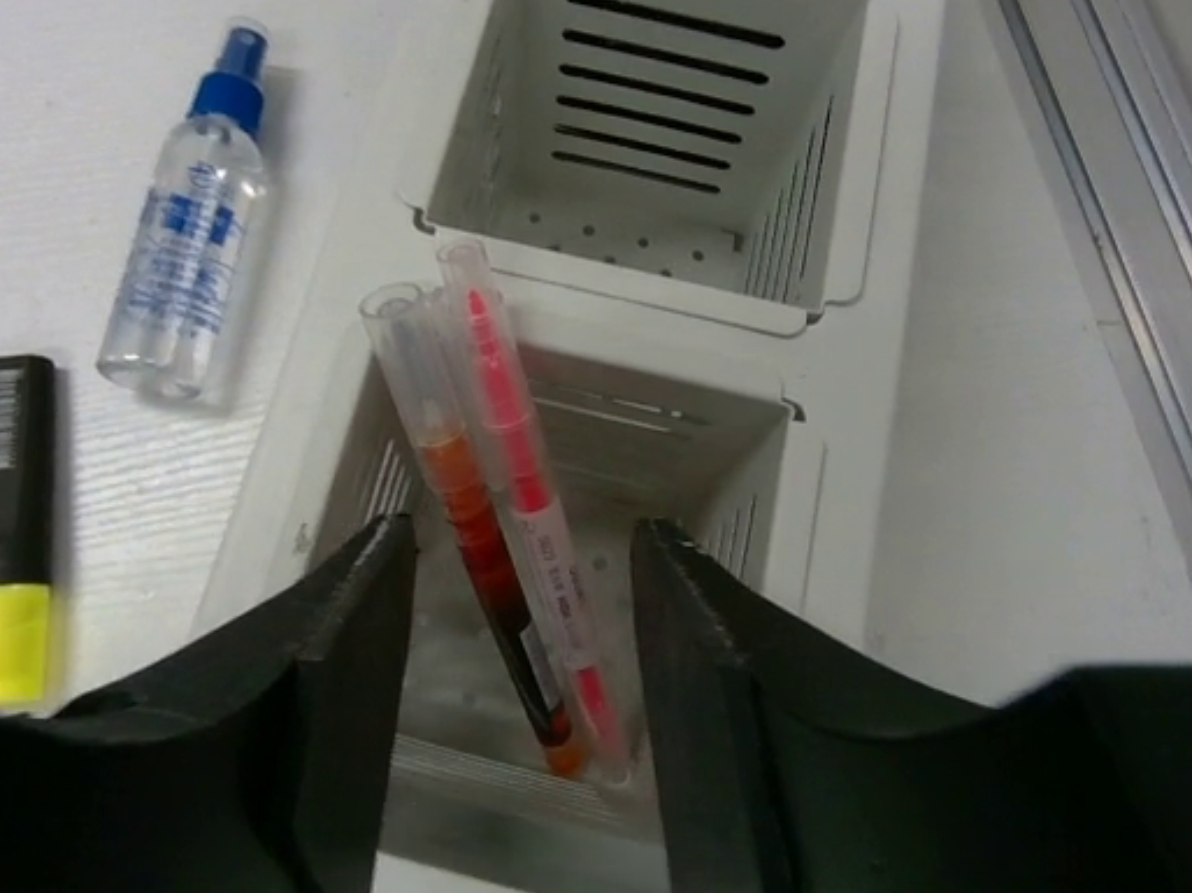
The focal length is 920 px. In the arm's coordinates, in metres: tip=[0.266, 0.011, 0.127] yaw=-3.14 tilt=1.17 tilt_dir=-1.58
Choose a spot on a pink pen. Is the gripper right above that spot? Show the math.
Pink pen: at (498, 382)
Where the gripper would land: (518, 563)
Offset right in the image ≈ -0.004 m
Offset up in the image ≈ 0.025 m
Image right, in the arm's axes = (cos(yaw), sin(yaw)) = (cos(-3.14), sin(-3.14)) = (-1.000, -0.002)
Image up, in the arm's axes = (-sin(yaw), cos(yaw)) = (0.002, -1.000)
Move = offset right × image right + offset up × image up = -0.004 × (-1.000, -0.002) + 0.025 × (0.002, -1.000) = (0.004, -0.025) m
New position = tip + move = (0.266, 0.011) + (0.004, -0.025) = (0.270, -0.014) m
Distance to move = √(0.004² + (-0.025)²) = 0.025 m
Lined up (within 0.02 m)? 0.025 ≥ 0.02, so no
